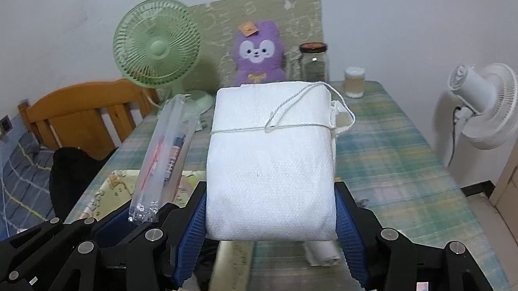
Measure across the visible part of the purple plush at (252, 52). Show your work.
Real span: about 13.6 cm
Endpoints: (233, 54), (282, 51)
Span in pixels = sqrt((282 - 233)^2 + (54 - 51)^2) = 49 px
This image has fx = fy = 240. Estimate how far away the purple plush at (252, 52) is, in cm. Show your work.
Distance = focal length * real span / span in pixels = 240 * 13.6 / 49 = 66.6 cm
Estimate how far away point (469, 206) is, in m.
0.27
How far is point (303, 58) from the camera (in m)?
0.61
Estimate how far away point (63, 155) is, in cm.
67.3
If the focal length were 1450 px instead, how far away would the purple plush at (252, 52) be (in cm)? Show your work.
Distance = focal length * real span / span in pixels = 1450 * 13.6 / 49 = 402.4 cm
